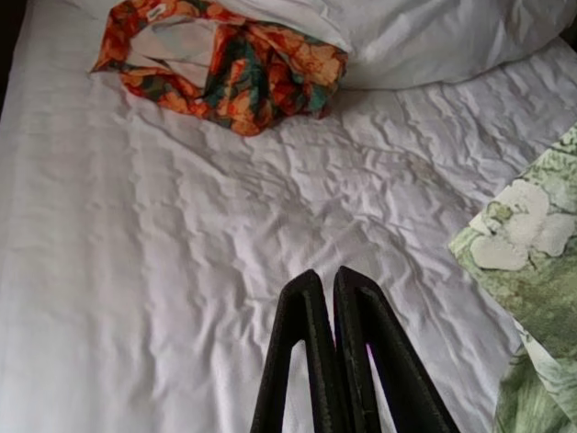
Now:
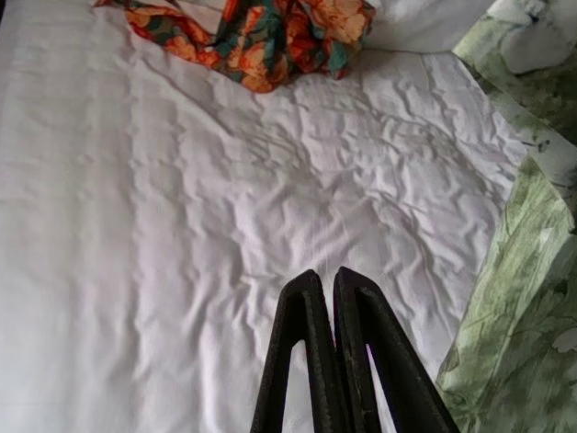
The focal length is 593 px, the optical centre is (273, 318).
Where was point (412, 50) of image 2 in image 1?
[386, 87]
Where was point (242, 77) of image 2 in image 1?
[231, 123]
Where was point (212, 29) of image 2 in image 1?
[200, 83]
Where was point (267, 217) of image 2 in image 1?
[265, 245]
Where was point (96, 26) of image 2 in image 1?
[94, 89]
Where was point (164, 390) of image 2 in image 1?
[181, 406]
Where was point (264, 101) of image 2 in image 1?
[253, 143]
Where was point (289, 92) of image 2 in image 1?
[276, 133]
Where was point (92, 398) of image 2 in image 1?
[115, 418]
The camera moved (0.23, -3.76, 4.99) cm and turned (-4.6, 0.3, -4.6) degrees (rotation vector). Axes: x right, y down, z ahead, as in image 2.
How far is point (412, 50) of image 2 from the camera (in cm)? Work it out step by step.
Match in image 1: (386, 87)
Lens distortion: small
With the camera's turn undone = (386, 87) rotated by (4.6, -0.3, 4.6) degrees = (407, 41)
Shift in y = 41 - 50 = -9 px, too small to triangulate
Depth by eye ≈ 102.2 cm
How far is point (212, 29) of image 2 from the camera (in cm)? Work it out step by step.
Match in image 1: (200, 83)
Lens distortion: small
With the camera's turn undone = (200, 83) rotated by (4.6, -0.3, 4.6) degrees = (216, 20)
Shift in y = 20 - 29 = -9 px, too small to triangulate
Depth by eye ≈ 93.1 cm
